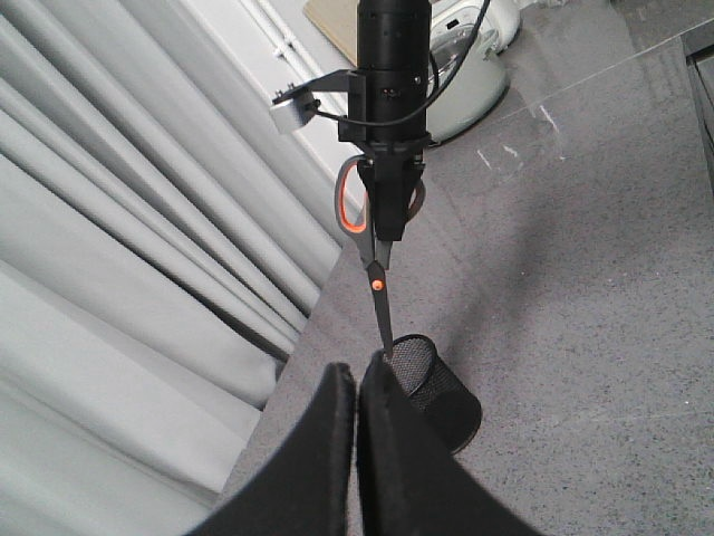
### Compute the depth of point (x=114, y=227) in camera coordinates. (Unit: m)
About 0.750 meters from the camera.

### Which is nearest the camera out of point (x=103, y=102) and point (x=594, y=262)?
The nearer one is point (x=594, y=262).

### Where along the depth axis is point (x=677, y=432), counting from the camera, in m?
Close to 0.441 meters.

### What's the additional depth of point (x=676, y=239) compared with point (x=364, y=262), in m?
About 0.081 meters.

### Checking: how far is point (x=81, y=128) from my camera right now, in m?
Estimated at 0.790 meters.

